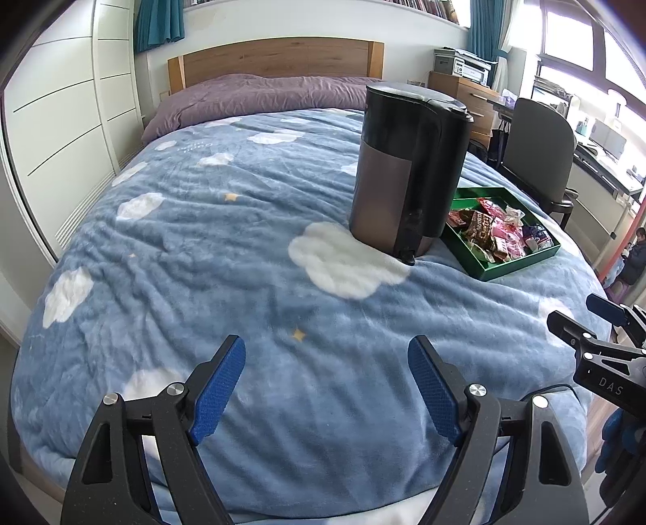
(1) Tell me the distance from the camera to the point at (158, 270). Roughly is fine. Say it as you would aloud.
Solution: Thirty-two centimetres.
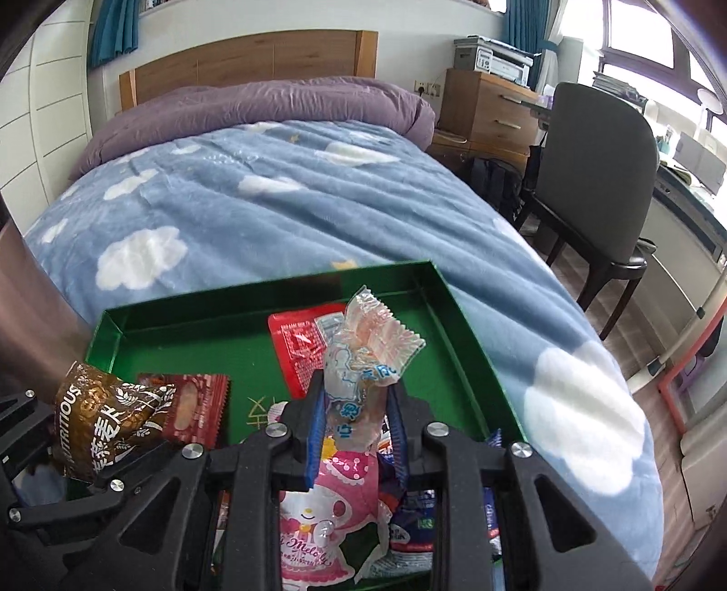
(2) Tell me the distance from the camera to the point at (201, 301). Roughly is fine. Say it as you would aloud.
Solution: Twenty centimetres.
